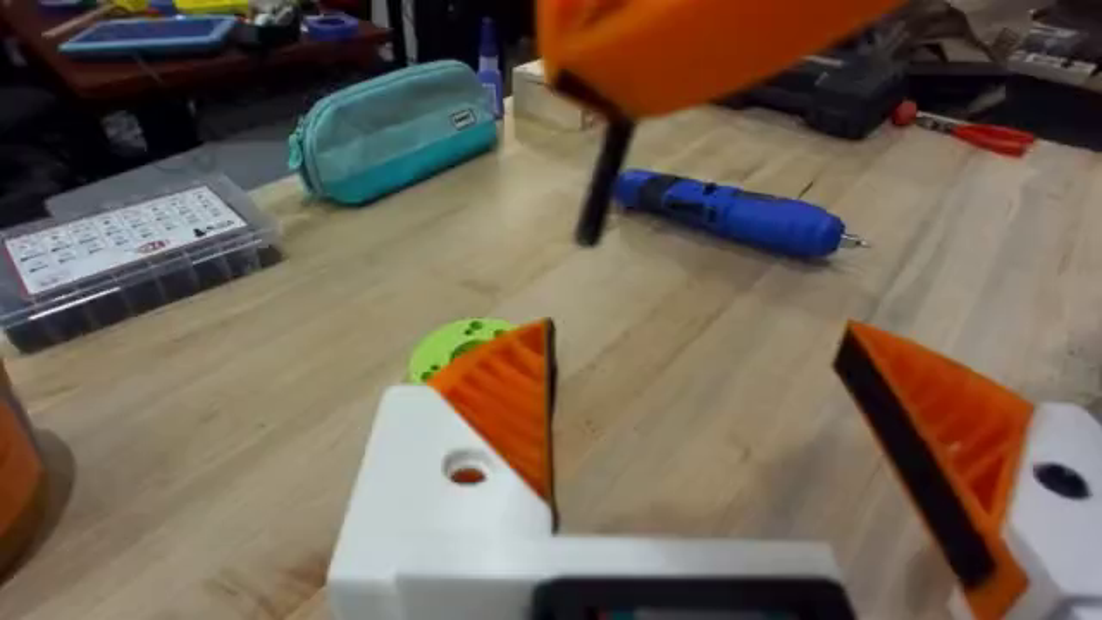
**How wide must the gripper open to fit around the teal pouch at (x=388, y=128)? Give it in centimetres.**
Just about 10.4 cm.

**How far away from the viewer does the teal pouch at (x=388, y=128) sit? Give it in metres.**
Approximately 0.619 m.

